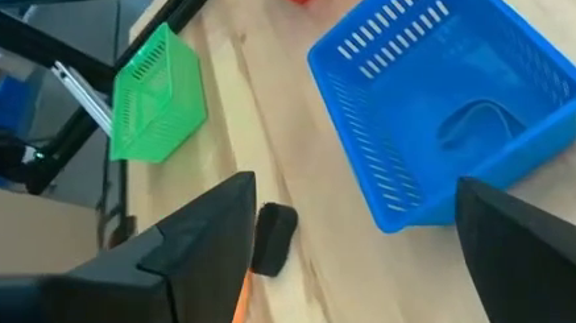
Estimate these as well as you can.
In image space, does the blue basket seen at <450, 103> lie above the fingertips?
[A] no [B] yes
[B] yes

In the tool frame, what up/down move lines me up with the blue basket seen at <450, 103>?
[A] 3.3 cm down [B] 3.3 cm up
[A] 3.3 cm down

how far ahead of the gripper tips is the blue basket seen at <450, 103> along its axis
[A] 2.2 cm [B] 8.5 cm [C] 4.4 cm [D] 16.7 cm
[D] 16.7 cm

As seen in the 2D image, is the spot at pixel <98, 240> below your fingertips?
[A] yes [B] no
[A] yes

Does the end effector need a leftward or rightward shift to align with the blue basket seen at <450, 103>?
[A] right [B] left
[A] right

